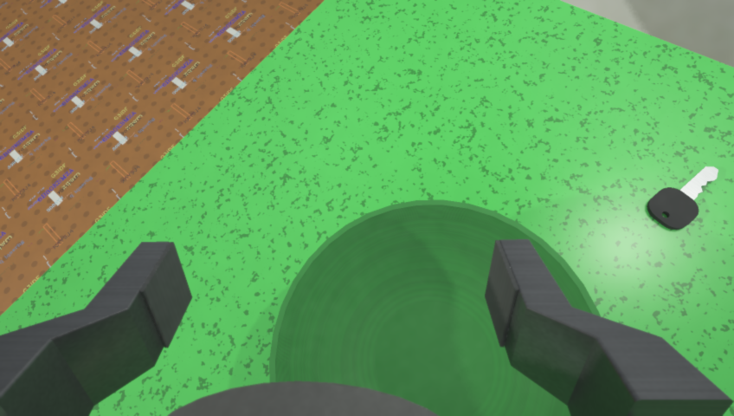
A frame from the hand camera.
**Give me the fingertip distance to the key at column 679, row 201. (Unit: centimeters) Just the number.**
24

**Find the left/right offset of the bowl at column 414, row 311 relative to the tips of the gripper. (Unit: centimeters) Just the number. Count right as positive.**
3

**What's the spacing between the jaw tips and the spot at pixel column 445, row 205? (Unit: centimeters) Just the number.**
12

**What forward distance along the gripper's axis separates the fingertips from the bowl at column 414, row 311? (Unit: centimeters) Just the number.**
9

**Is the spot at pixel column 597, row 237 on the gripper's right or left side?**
right

